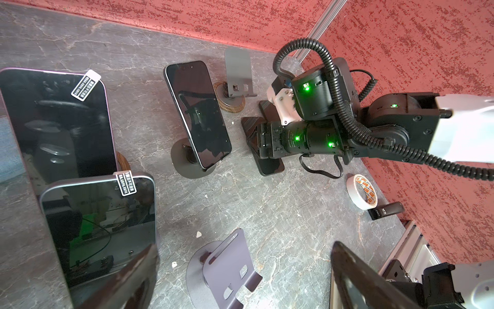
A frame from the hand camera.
For the TCP to reach the purple-edged phone @ (x=56, y=120), what translation is needed in the TCP frame? -> You'd move 181 millimeters to the left, 39 millimeters up and 105 millimeters forward.
What's the left-right separation from the fingertips to the silver-edged phone @ (x=98, y=227)? -> Should be 121 millimeters to the left.
What distance along the pointing axis separates the jaws from the silver-edged phone @ (x=98, y=227)? -> About 44 millimeters along the axis.
